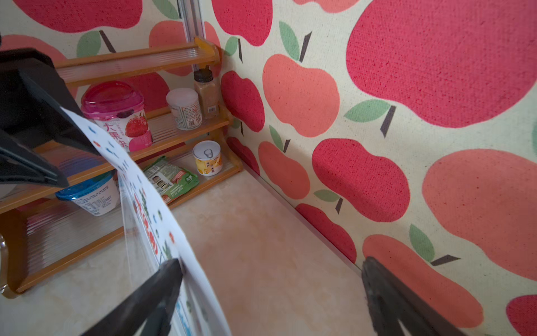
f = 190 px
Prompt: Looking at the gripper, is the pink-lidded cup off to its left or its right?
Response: Left.

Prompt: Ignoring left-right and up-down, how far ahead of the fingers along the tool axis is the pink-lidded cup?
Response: Approx. 27.4 centimetres.

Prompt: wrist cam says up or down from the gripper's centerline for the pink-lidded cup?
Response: Up.

